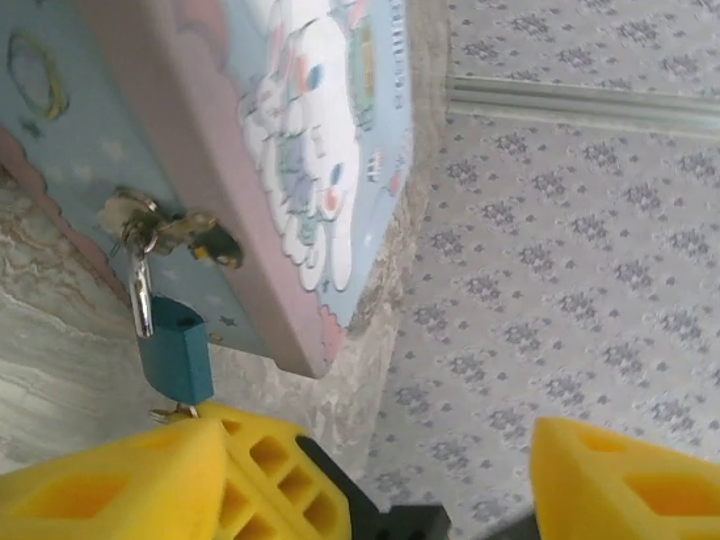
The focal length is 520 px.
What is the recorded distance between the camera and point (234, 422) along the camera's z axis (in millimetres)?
158

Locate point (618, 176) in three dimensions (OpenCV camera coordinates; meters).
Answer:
(0.377, -0.137, 0.736)

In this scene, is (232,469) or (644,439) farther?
(644,439)

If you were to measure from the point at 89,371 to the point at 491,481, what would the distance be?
1.990 feet

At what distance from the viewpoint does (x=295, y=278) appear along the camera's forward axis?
15.0cm

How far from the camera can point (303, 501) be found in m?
0.157

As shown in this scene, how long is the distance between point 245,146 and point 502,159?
732 millimetres

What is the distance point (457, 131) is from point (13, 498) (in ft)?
2.671

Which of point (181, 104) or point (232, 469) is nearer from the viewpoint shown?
point (181, 104)

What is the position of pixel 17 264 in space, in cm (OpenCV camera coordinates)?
(-9.8, -0.2, 14.7)

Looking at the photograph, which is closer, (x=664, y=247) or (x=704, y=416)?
(x=704, y=416)

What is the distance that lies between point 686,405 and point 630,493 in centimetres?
70.7

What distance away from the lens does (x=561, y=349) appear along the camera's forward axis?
69.5 cm

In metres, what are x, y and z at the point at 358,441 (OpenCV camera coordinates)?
(-0.001, 0.193, 0.586)

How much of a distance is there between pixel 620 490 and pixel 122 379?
0.601 feet

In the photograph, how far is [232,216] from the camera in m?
0.115

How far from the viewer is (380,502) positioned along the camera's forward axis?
0.701 metres

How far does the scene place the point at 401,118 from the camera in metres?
0.221

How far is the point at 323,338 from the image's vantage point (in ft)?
0.596

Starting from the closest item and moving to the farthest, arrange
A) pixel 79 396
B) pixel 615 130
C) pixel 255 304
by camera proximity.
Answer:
pixel 255 304 → pixel 79 396 → pixel 615 130

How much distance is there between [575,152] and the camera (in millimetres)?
760

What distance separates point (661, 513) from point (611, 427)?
2.198 feet

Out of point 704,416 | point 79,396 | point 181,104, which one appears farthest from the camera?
point 704,416
